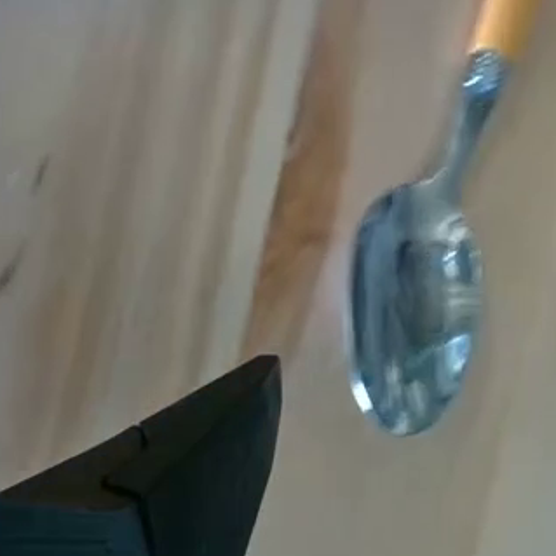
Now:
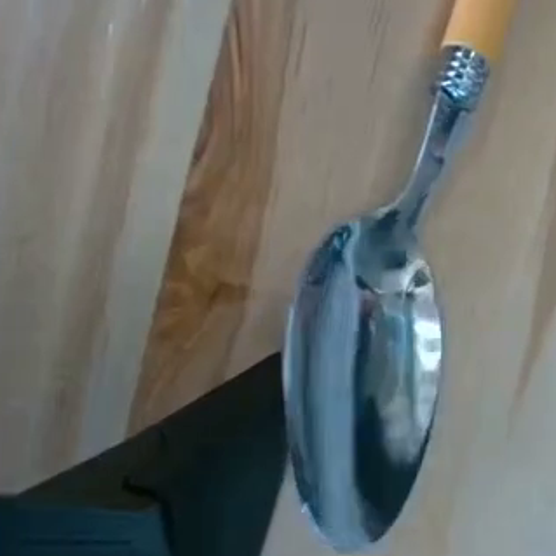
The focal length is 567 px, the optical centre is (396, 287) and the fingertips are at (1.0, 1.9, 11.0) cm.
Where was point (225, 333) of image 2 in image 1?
[312, 267]
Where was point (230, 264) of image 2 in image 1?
[317, 215]
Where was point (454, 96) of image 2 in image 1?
[476, 94]
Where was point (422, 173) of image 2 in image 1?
[456, 154]
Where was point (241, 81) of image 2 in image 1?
[322, 79]
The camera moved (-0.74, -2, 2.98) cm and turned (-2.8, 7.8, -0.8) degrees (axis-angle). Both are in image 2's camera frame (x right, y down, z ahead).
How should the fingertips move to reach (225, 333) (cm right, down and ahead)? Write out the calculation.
In image 1: (312, 267)
Lens distortion: small
With the camera's turn undone = (312, 267) rotated by (2.8, -7.8, 0.8) degrees = (231, 236)
Disparity in y = 236 - 333 = -97 px
Pixels from centre = 236 - 287 = -51 px
Depth = (focal length * move down - pixels from centre * move ahead) / disparity = (567 * (-2) - (-51) * 2.98) / (-97) = (-1134 - (-151.98)) / (-97) = -982.02 / (-97) = 10.1 cm
Right of the camera = (x - centre x) * depth / focal length = (225 - 396) * 10.1 / 567 = -3.0 cm
Down from the camera = (y - centre y) * depth / focal length = (333 - 287) * 10.1 / 567 = 0.8 cm
Offset = (right, down, depth) - fingertips = (-3.0, 0.8, 10.1) - (1.0, 1.9, 11.0) = (-4.0, -1.1, -0.9) cm
Between the fingers? maybe
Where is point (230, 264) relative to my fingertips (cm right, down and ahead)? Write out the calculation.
In image 1: (317, 215)
Lens distortion: small
With the camera's turn undone = (317, 215) rotated by (2.8, -7.8, 0.8) degrees = (237, 182)
Disparity in y = 182 - 264 = -82 px
Pixels from centre = 182 - 287 = -105 px
Depth = (focal length * move down - pixels from centre * move ahead) / disparity = (567 * (-2) - (-105) * 2.98) / (-82) = (-1134 - (-312.9)) / (-82) = -821.1 / (-82) = 10.0 cm
Right of the camera = (x - centre x) * depth / focal length = (230 - 396) * 10.0 / 567 = -2.9 cm
Down from the camera = (y - centre y) * depth / focal length = (264 - 287) * 10.0 / 567 = -0.4 cm
Offset = (right, down, depth) - fingertips = (-2.9, -0.4, 10.0) - (1.0, 1.9, 11.0) = (-3.9, -2.3, -1.0) cm
Between the fingers? no
